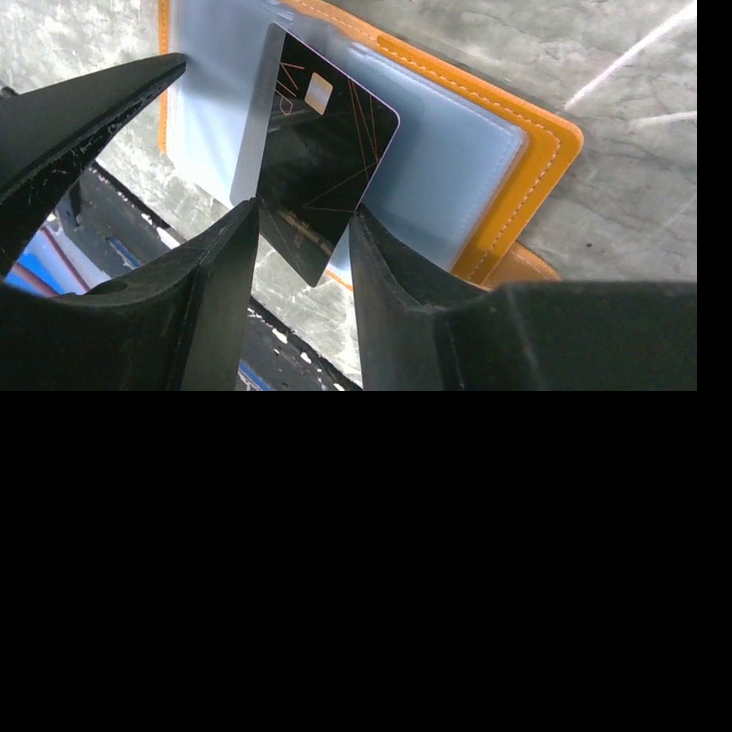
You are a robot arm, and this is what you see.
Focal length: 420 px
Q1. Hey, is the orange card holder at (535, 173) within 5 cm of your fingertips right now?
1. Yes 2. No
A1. 2

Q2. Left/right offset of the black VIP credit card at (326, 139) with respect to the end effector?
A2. 0.8 cm right.

